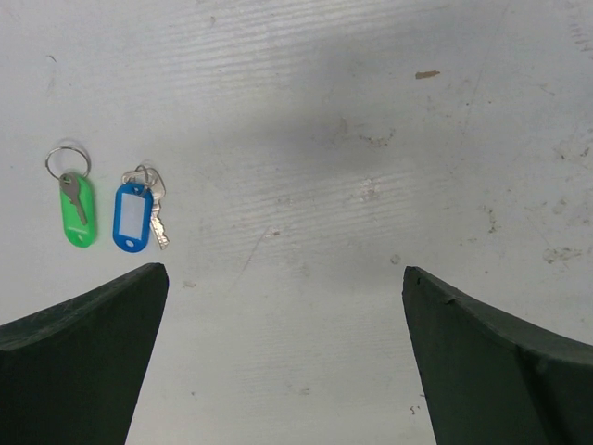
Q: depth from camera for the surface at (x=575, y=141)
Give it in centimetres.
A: About 21.9 cm.
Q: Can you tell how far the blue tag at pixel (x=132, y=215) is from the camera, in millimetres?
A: Its depth is about 250 mm.
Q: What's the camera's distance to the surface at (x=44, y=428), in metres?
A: 0.079 m from the camera.
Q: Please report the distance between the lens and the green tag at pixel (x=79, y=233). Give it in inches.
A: Looks like 10.0 in.
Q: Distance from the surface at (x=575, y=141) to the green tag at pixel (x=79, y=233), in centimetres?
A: Roughly 29.9 cm in a straight line.
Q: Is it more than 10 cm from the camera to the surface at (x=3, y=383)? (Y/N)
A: N
